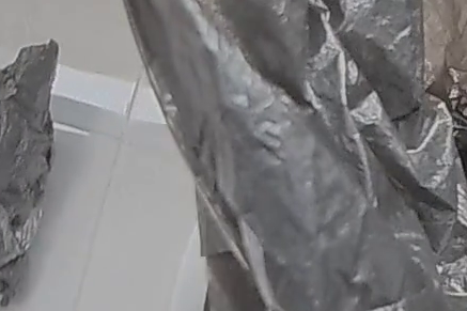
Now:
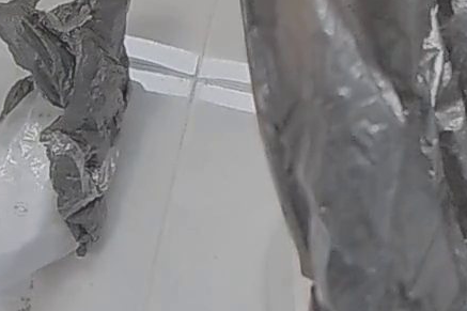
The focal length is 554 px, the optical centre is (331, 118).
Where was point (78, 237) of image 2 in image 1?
[1, 291]
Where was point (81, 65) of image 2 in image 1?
[5, 135]
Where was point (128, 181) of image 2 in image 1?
[50, 239]
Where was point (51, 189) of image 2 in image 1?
out of view
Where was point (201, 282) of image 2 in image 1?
out of view
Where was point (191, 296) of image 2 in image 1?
out of view
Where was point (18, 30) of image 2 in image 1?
out of view
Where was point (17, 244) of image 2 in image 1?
out of view
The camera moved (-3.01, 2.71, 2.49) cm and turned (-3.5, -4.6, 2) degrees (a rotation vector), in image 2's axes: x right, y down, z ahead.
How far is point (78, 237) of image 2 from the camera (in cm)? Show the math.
Same point in image 1: (1, 291)
Lens distortion: too large to triangulate
Depth ≈ 32.4 cm
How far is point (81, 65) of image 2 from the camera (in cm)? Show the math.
Same point in image 1: (5, 135)
Lens distortion: too large to triangulate
Depth ≈ 28.7 cm
